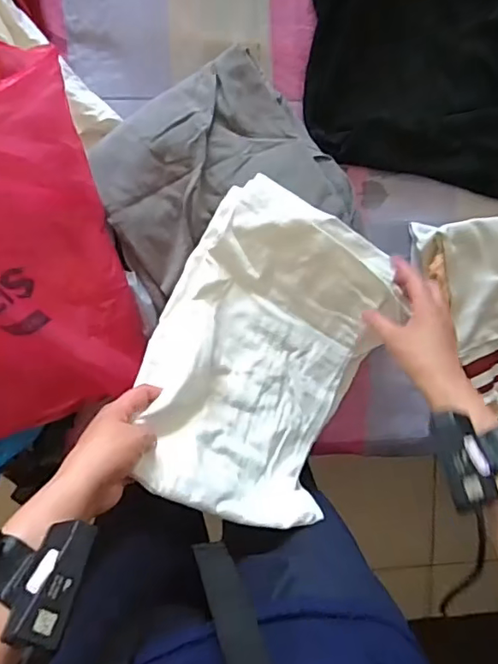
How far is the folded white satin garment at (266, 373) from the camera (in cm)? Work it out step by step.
Opposite edges: (317, 208), (206, 514)
Actual size ~ 35.0 cm
Size in the image = sqrt((317 - 206)**2 + (514 - 208)**2) = 326 px
Focal length ~ 550 px
Depth = focal length * actual size / size in the image = 550 * 35.0 / 326 = 59.0 cm
